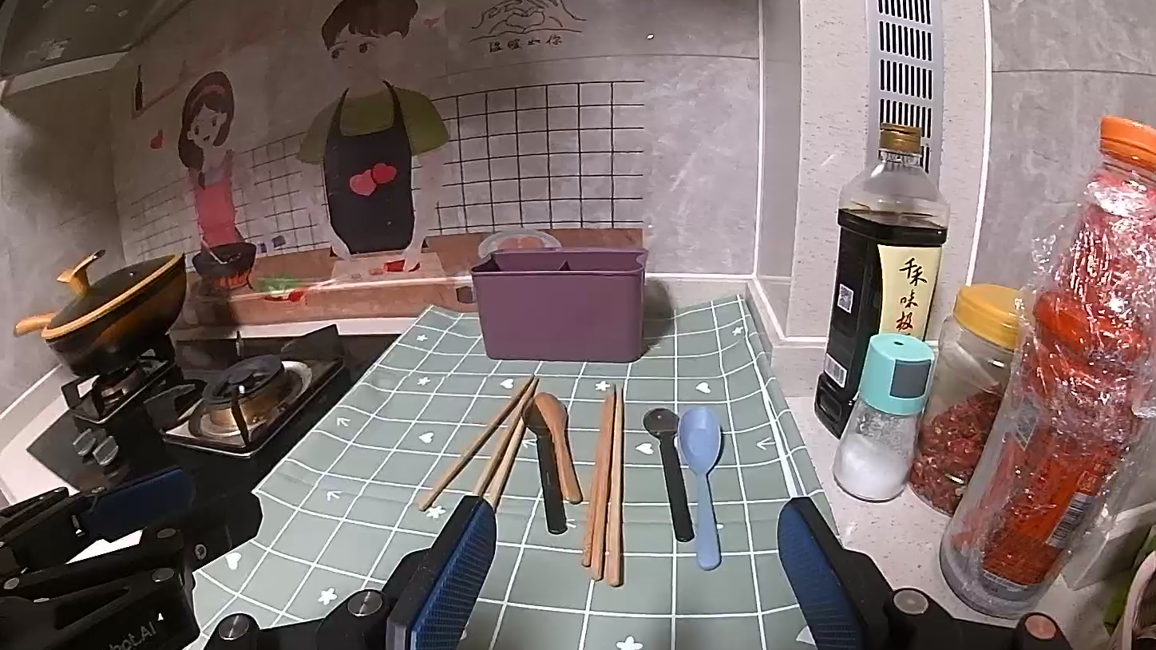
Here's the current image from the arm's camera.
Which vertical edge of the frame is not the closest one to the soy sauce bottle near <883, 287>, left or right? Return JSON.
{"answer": "left"}

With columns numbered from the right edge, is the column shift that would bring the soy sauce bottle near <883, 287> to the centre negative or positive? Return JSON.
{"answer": "positive"}

